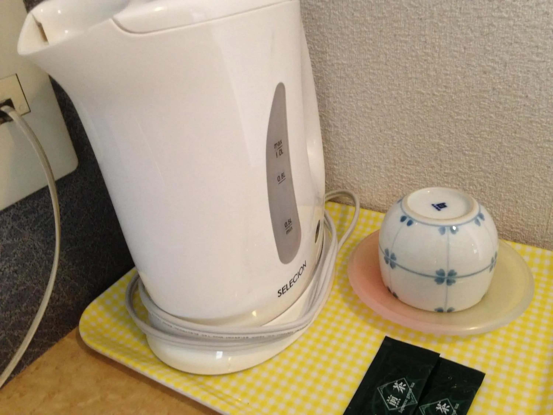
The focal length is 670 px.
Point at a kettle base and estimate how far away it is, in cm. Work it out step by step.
Position in the image: (241, 354)
Edge pixels: (175, 368), (329, 293)
Size in the image = √((329 − 175)² + (368 − 293)²) = 171 px
Real size ≈ 11.7 cm
Distance = focal length × real size ÷ size in the image = 670 × 11.7 ÷ 171 = 45.8 cm
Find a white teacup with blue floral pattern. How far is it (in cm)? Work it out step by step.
Position in the image: (438, 249)
Edge pixels: (429, 187), (447, 311)
Size in the image = √((447 − 429)² + (311 − 187)²) = 125 px
Real size ≈ 8.3 cm
Distance = focal length × real size ÷ size in the image = 670 × 8.3 ÷ 125 = 44.5 cm
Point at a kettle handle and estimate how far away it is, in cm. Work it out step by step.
Position in the image: (311, 119)
Edge pixels: (301, 26), (319, 198)
Size in the image = √((319 − 301)² + (198 − 26)²) = 173 px
Real size ≈ 12.9 cm
Distance = focal length × real size ÷ size in the image = 670 × 12.9 ÷ 173 = 50.0 cm
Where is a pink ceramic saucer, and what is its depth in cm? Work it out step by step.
Position in the image: (450, 323)
Edge pixels: (351, 285), (530, 302)
Size in the image = √((530 − 351)² + (302 − 285)²) = 180 px
Real size ≈ 12.6 cm
Distance = focal length × real size ÷ size in the image = 670 × 12.6 ÷ 180 = 46.9 cm
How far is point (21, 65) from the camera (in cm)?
45.1
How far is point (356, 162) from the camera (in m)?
0.56
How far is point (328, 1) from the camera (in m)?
0.50
